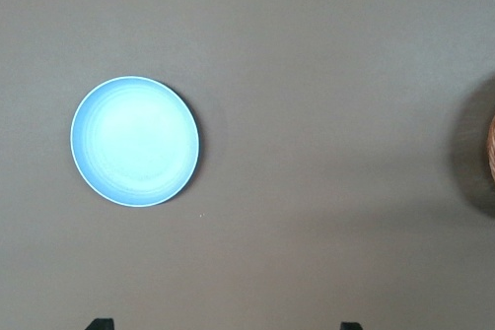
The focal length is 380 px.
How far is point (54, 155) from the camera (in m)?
0.614
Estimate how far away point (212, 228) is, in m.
0.633
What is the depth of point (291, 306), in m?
0.656
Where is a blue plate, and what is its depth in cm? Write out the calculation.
Position in the image: (135, 145)
Edges: (135, 77), (135, 206)
Size in the image = 206 - 77 = 129 px
Real size ~ 19.9 cm
Depth = focal length * real size / size in the image = 380 * 19.9 / 129 = 58.6 cm
